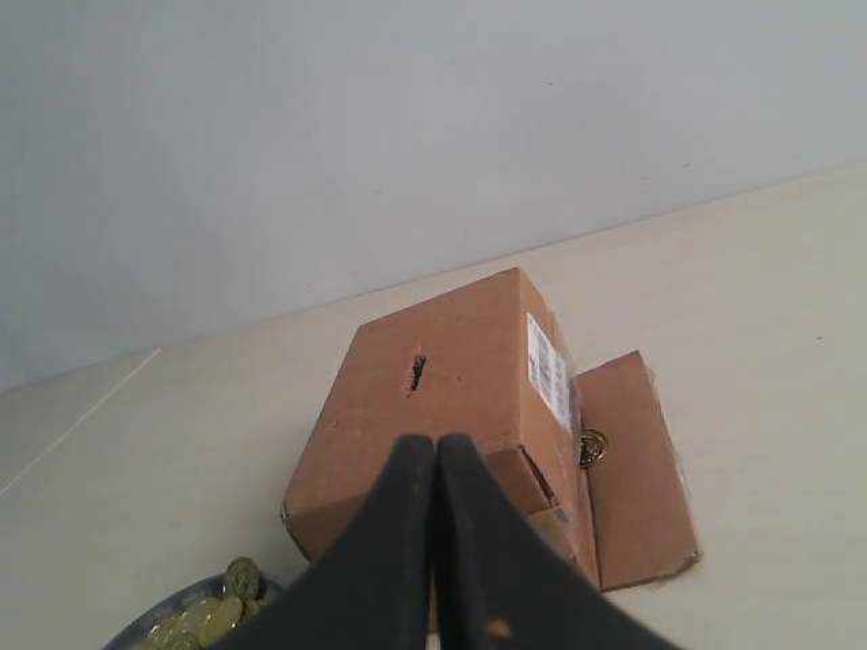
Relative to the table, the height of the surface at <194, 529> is 0 centimeters.
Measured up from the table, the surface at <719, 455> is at 0 centimeters.
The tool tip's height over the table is 22 centimeters.
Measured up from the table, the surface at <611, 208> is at 2 centimeters.
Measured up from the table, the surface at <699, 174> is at 3 centimeters.
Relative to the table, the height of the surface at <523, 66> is 18 centimeters.
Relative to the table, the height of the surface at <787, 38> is 12 centimeters.
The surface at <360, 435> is 10 centimeters above the table.
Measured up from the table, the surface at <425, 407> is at 10 centimeters.
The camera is 29 centimeters above the table.
